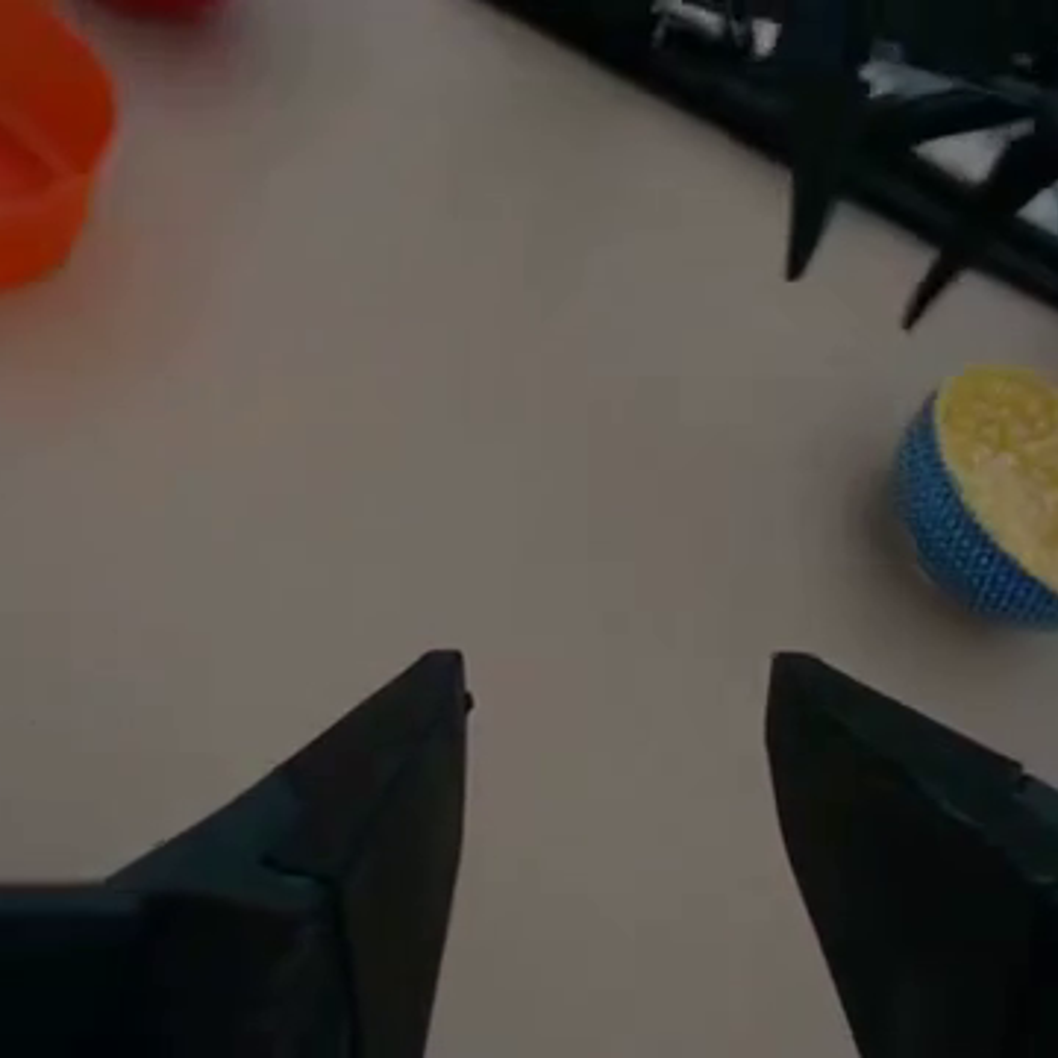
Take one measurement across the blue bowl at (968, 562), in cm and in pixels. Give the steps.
True size ≈ 9.1 cm
Edge pixels: (900, 452), (1044, 626)
Size in pixels = √((1044 − 900)² + (626 − 452)²) = 226 px
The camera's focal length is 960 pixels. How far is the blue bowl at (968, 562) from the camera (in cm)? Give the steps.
Depth = focal length × true size / size in pixels = 960 × 9.1 / 226 = 38.7 cm
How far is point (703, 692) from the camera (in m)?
0.341
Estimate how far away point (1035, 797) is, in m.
0.072
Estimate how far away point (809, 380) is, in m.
0.467
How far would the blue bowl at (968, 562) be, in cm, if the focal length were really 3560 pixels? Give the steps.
Depth = focal length × true size / size in pixels = 3560 × 9.1 / 226 = 143.3 cm
